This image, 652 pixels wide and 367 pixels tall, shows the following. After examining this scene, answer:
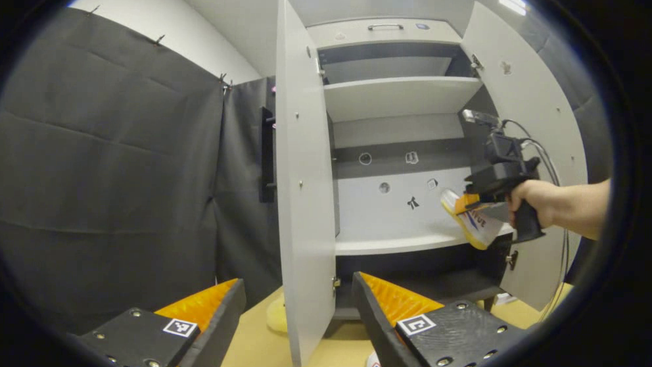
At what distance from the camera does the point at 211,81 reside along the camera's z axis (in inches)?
42.99

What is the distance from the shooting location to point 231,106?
3.681ft

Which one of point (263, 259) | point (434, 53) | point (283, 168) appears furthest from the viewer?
point (263, 259)

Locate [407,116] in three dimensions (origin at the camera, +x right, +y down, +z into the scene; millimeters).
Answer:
(305, -267, 690)

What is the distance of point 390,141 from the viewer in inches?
27.72

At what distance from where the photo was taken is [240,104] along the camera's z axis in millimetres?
1108

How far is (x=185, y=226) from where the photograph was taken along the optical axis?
82.7 cm

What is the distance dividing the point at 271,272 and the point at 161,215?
0.659m

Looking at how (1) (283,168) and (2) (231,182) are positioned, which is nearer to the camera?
(1) (283,168)

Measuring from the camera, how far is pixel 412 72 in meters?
0.658

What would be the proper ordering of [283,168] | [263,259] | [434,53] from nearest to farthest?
[283,168] < [434,53] < [263,259]

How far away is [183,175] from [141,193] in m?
0.264

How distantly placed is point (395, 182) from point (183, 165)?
0.965 metres

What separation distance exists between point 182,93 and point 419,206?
129.9 centimetres

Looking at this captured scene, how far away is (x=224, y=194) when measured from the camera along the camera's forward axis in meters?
1.088

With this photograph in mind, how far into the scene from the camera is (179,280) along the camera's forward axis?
0.706 m

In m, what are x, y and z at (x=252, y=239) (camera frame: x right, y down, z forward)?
(-0.385, 0.349, 1.045)

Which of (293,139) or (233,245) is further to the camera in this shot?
(233,245)

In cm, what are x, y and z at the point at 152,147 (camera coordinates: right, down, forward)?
(-77.2, -17.7, 69.7)

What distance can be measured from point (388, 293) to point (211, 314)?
0.374 ft

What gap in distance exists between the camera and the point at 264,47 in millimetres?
1952

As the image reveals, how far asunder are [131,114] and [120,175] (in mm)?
317
